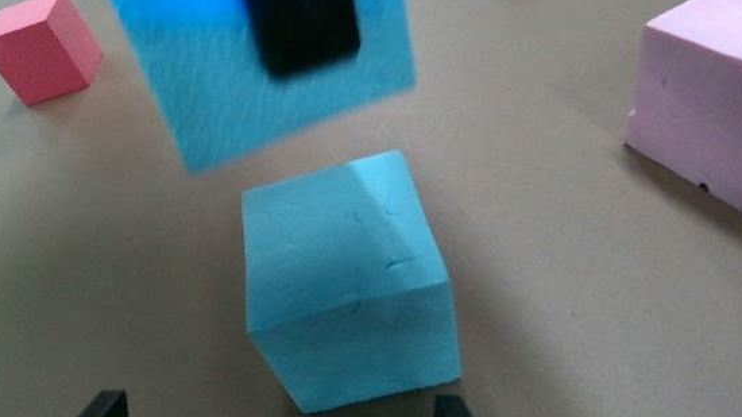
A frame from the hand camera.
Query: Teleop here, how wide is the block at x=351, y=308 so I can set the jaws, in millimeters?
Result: It's about 59 mm across.
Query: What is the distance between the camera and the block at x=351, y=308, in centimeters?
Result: That's 15.0 cm.
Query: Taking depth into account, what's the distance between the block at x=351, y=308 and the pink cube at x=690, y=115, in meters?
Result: Estimated: 0.157 m.
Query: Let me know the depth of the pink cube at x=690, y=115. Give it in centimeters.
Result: The depth is 20.0 cm.
